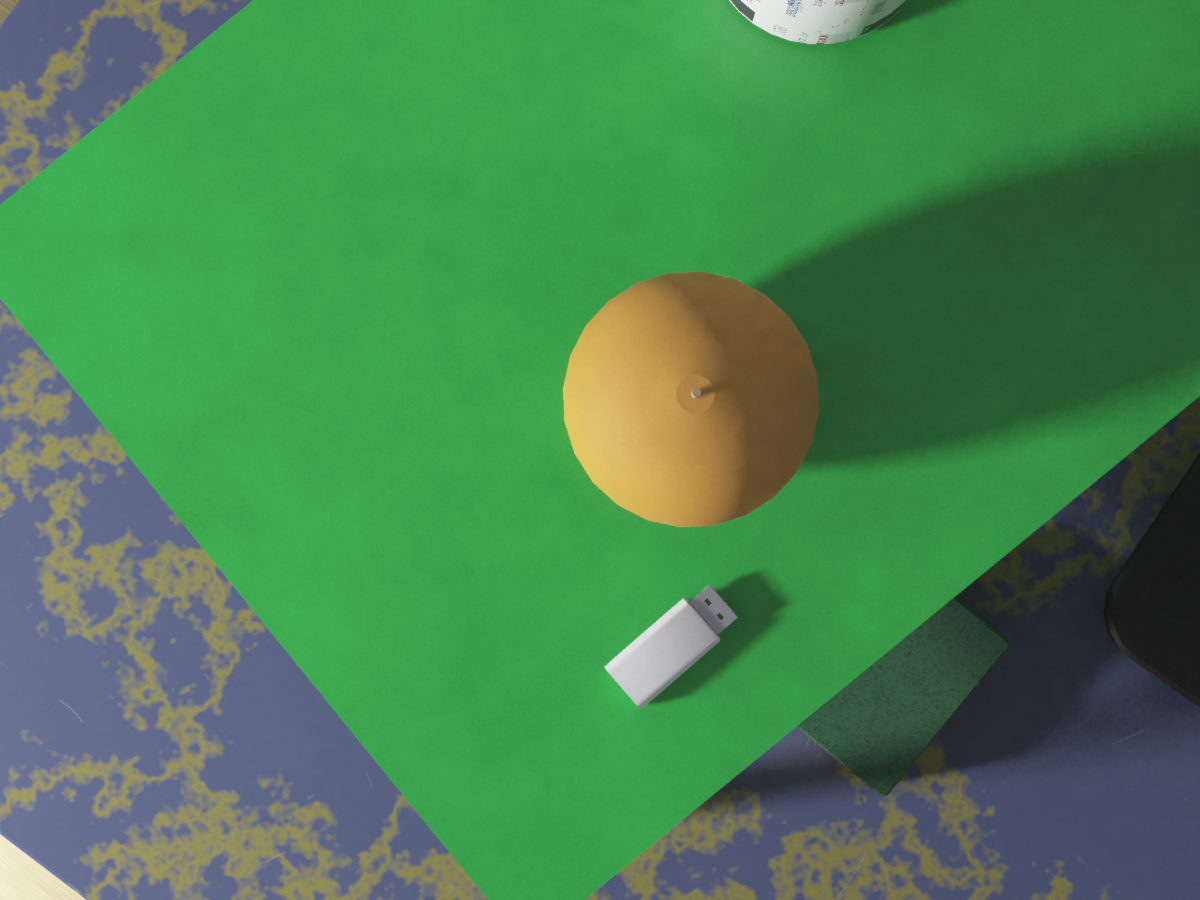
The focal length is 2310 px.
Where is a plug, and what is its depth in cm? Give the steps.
Position in the image: (671, 646)
Edges: (622, 688), (723, 600)
Apparent size = √((723 - 622)² + (688 - 600)²) = 134 px
Actual size ≈ 4.3 cm
Distance from the camera = focal length · actual size / apparent size = 2310 · 4.3 / 134 = 74.1 cm
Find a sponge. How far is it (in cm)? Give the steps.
Position in the image: (906, 696)
Edges: (841, 762), (968, 608)
Apparent size = √((968 - 841)² + (762 - 608)²) = 200 px
Actual size ≈ 8.8 cm
Distance from the camera = focal length · actual size / apparent size = 2310 · 8.8 / 200 = 101.6 cm
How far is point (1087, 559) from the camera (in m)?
1.058
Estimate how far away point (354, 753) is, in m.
1.056
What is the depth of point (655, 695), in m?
0.750
